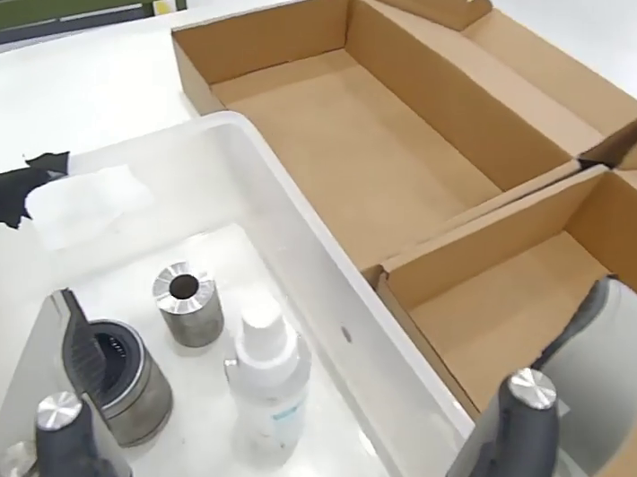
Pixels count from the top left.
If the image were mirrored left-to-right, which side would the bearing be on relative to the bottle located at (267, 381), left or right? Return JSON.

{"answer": "right"}

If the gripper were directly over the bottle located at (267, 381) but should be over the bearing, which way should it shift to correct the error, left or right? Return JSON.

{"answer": "left"}

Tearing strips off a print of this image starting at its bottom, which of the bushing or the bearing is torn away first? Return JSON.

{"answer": "the bearing"}

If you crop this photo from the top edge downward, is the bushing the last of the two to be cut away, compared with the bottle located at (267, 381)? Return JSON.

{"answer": "no"}

